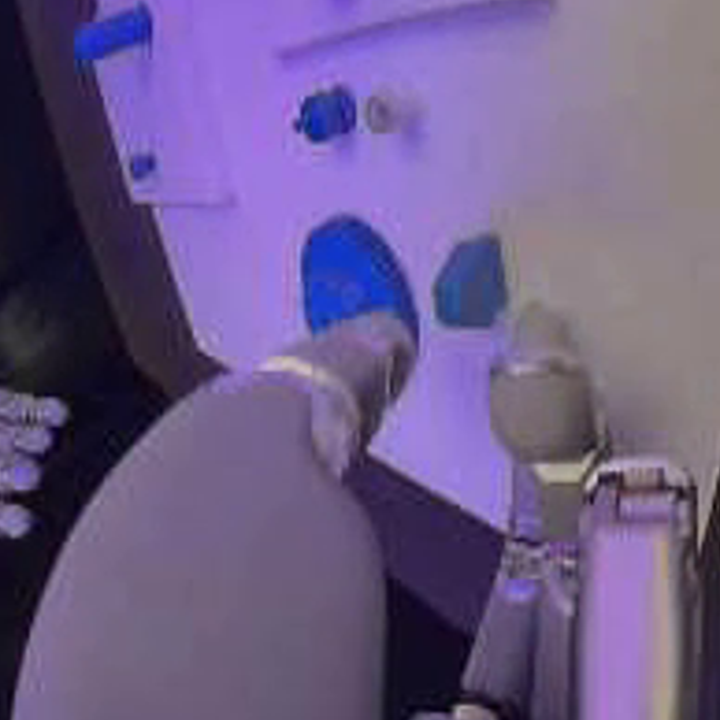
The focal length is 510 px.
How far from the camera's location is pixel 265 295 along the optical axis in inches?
11.26

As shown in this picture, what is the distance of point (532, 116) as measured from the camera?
0.12 meters

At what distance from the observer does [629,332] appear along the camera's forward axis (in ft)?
0.41

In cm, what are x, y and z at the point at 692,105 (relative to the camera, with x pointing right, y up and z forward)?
(7.0, 4.7, 9.0)

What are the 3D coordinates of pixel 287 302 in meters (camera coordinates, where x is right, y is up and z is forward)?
(-0.039, 0.025, 0.270)

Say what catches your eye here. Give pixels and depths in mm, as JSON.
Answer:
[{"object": "peg", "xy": [473, 276], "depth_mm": 142}, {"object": "gear", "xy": [358, 269], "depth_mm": 185}]

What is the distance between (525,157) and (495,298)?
0.121ft

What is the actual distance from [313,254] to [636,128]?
5.10 inches

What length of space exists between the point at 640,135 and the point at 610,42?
0.02m

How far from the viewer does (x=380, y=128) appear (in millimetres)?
146

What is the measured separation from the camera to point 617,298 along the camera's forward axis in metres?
0.13

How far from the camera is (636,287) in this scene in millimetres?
120

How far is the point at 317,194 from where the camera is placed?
0.21m

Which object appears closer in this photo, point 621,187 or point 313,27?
point 621,187

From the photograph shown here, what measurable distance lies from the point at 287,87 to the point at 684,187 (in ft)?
0.49

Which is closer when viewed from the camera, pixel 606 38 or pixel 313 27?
pixel 606 38

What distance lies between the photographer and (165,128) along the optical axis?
270 millimetres

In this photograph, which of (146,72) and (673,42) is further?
(146,72)
